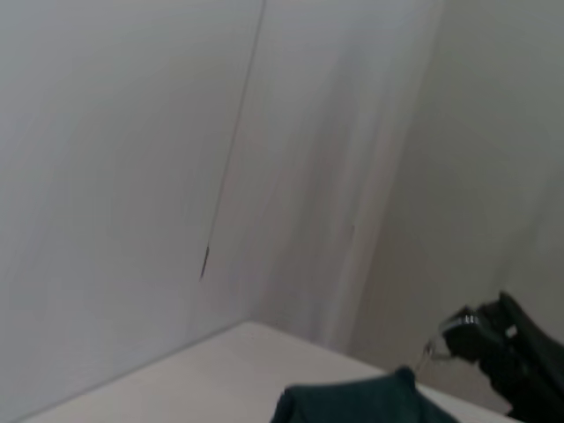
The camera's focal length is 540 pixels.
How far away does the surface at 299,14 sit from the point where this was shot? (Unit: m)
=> about 0.761 meters
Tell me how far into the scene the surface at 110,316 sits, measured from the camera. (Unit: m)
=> about 0.567 meters
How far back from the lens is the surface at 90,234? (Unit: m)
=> about 0.501 meters
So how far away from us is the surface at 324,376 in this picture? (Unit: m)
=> about 0.791 meters
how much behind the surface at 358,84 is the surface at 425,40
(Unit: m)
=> about 0.452 meters
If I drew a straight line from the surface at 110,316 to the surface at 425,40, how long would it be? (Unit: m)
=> about 1.297 meters
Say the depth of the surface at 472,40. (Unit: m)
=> about 1.634 meters
